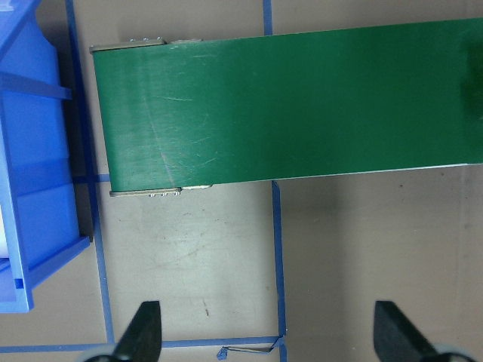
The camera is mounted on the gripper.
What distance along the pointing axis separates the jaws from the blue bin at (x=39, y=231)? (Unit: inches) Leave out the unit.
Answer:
8.3
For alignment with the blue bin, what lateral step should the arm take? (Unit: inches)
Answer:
9.1 to the left
